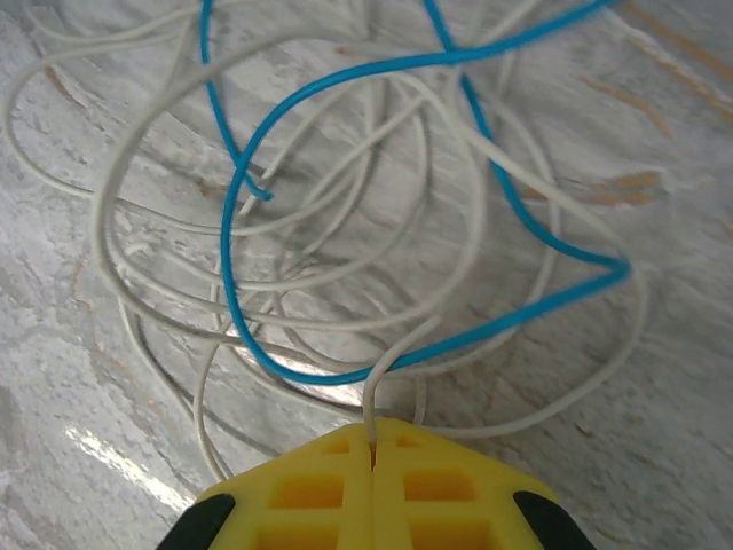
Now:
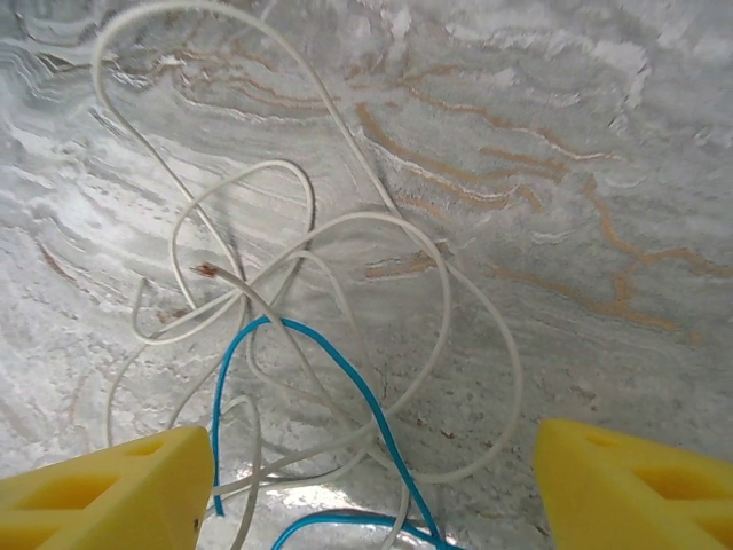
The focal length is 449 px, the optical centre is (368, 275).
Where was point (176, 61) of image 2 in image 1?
out of view
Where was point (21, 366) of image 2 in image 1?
[9, 209]
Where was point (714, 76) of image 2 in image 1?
out of view
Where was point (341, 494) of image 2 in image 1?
hidden
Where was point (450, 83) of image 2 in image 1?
out of view
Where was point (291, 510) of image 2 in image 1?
hidden
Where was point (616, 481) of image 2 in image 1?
on the gripper
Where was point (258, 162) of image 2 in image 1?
out of view
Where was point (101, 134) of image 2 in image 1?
out of view
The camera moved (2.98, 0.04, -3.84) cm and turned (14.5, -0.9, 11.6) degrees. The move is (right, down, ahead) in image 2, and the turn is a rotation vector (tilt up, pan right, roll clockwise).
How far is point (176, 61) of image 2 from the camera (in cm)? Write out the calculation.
Match in image 1: out of view, so can't triangulate
Depth ≈ 15.7 cm
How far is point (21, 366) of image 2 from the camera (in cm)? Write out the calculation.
Match in image 1: (9, 209)
Lens distortion: small
Without the rotation = (9, 209) rotated by (-14.5, 0.9, -11.6) degrees = (21, 396)
Disparity in y = 396 - 366 = 30 px
Pixels from centre = 396 - 275 = 121 px
Depth = (focal length · move down - pixels from centre · move ahead) / disparity = (449 · 0.04 - 121 · (-3.84)) / 30 = (17.96 - (-464.64)) / 30 = 482.6 / 30 = 16.1 cm
